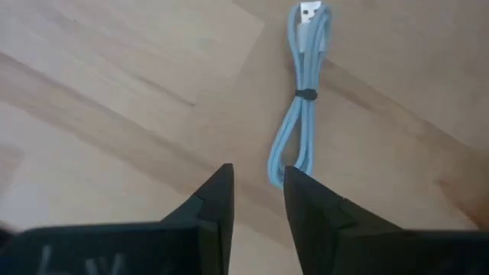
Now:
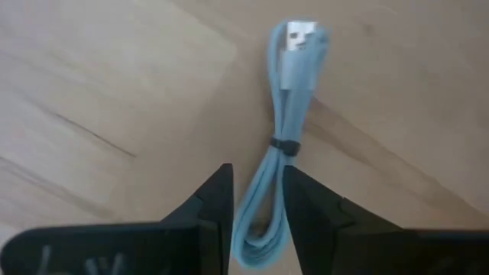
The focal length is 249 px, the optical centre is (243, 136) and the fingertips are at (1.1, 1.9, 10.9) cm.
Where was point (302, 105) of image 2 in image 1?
[315, 63]
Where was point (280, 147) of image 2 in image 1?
[302, 95]
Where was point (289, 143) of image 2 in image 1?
[307, 91]
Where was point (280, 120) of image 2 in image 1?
[300, 75]
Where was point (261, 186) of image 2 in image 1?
[287, 130]
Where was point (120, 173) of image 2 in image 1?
[183, 118]
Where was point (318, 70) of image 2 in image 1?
[328, 36]
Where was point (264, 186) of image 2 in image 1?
[289, 131]
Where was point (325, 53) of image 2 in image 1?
[329, 22]
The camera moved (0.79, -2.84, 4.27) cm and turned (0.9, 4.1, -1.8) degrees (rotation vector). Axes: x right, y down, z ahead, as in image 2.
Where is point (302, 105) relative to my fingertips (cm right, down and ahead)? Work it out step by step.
Match in image 1: (315, 63)
Lens distortion: small
Corrected for the turn = (315, 63) rotated by (-0.9, -4.1, 1.8) degrees = (298, 70)
Shift in y = 70 - 105 = -35 px
Pixels from centre = 70 - 136 = -66 px
Depth = (focal length · move down - pixels from centre · move ahead) / shift = (249 · (-2.84) - (-66) · 4.27) / (-35) = (-707.16 - (-281.82)) / (-35) = -425.34 / (-35) = 12.2 cm
Right of the camera = (x - centre x) · depth / focal length = (302 - 243) · 12.2 / 249 = 2.9 cm
Down from the camera = (y - centre y) · depth / focal length = (105 - 136) · 12.2 / 249 = -1.5 cm
Offset = (right, down, depth) - fingertips = (2.9, -1.5, 12.2) - (1.1, 1.9, 10.9) = (1.8, -3.4, 1.3) cm
Is that point where the fingertips would close? no
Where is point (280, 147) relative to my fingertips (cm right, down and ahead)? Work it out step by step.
Match in image 1: (302, 95)
Lens distortion: small
Corrected for the turn = (302, 95) rotated by (-0.9, -4.1, 1.8) degrees = (285, 101)
Shift in y = 101 - 147 = -46 px
Pixels from centre = 101 - 136 = -35 px
Depth = (focal length · move down - pixels from centre · move ahead) / shift = (249 · (-2.84) - (-35) · 4.27) / (-46) = (-707.16 - (-149.45)) / (-46) = -557.71 / (-46) = 12.1 cm
Right of the camera = (x - centre x) · depth / focal length = (280 - 243) · 12.1 / 249 = 1.8 cm
Down from the camera = (y - centre y) · depth / focal length = (147 - 136) · 12.1 / 249 = 0.5 cm
Offset = (right, down, depth) - fingertips = (1.8, 0.5, 12.1) - (1.1, 1.9, 10.9) = (0.7, -1.4, 1.2) cm
Is that point where the fingertips would close? no
